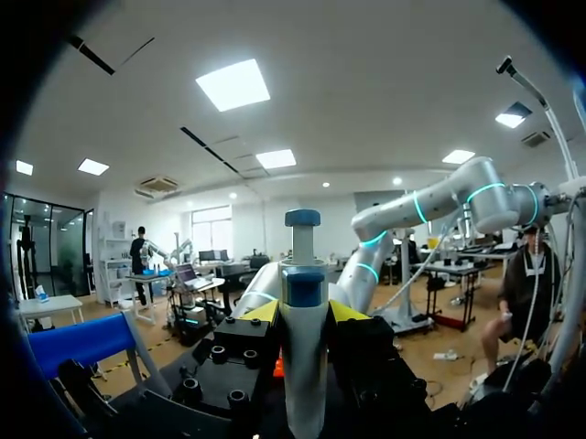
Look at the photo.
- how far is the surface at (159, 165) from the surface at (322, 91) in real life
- approx. 2.8 metres
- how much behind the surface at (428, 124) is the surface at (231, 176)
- approx. 1.7 metres
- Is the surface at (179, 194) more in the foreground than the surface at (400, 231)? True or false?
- false
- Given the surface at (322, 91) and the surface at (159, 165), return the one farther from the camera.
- the surface at (159, 165)
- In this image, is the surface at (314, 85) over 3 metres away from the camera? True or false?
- false
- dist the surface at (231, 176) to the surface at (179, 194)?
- approx. 1.5 metres
